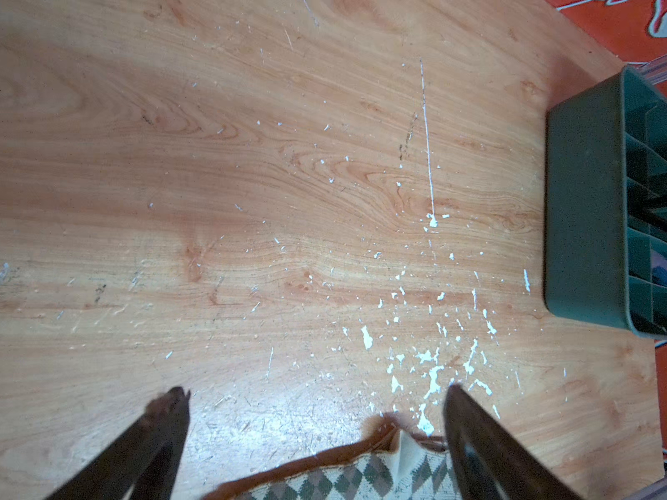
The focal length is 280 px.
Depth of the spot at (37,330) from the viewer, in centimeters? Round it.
16 cm

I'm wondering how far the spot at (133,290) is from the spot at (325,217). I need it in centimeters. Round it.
16 cm

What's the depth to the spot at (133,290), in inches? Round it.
7 in

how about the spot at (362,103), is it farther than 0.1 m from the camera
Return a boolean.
true

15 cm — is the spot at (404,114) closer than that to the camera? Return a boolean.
false

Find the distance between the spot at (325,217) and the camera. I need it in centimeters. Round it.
26 cm

